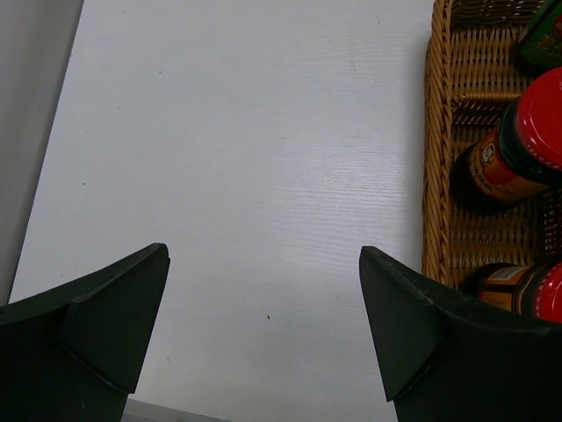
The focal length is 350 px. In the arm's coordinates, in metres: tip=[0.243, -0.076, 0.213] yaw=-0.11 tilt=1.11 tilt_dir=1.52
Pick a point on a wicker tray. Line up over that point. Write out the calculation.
Wicker tray: pixel (472, 79)
Spot straight below the gripper: (298, 276)
Gap right in the picture ≈ 0.182 m
Gap up in the picture ≈ 0.193 m
Picture right, in the arm's axes = (cos(yaw), sin(yaw)) = (cos(-0.11), sin(-0.11)) = (0.994, -0.110)
Picture up, in the arm's axes = (-sin(yaw), cos(yaw)) = (0.110, 0.994)
Move = gap right × picture right + gap up × picture up = 0.182 × (0.994, -0.110) + 0.193 × (0.110, 0.994) = (0.202, 0.172) m
Goal = tip + move = (0.243, -0.076) + (0.202, 0.172) = (0.445, 0.096) m
Distance to move = √(0.202² + 0.172²) = 0.265 m
Lined up already (within 0.02 m)? 0.265 ≥ 0.02, so no
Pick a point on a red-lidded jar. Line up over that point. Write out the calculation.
Red-lidded jar: pixel (515, 163)
Spot straight below the gripper: (298, 276)
Gap right in the picture ≈ 0.152 m
Gap up in the picture ≈ 0.064 m
Picture right, in the arm's axes = (cos(yaw), sin(yaw)) = (cos(-0.11), sin(-0.11)) = (0.994, -0.110)
Picture up, in the arm's axes = (-sin(yaw), cos(yaw)) = (0.110, 0.994)
Move = gap right × picture right + gap up × picture up = 0.152 × (0.994, -0.110) + 0.064 × (0.110, 0.994) = (0.158, 0.047) m
Goal = tip + move = (0.243, -0.076) + (0.158, 0.047) = (0.401, -0.029) m
Distance to move = √(0.158² + 0.047²) = 0.165 m
Lined up already (within 0.02 m)? 0.165 ≥ 0.02, so no
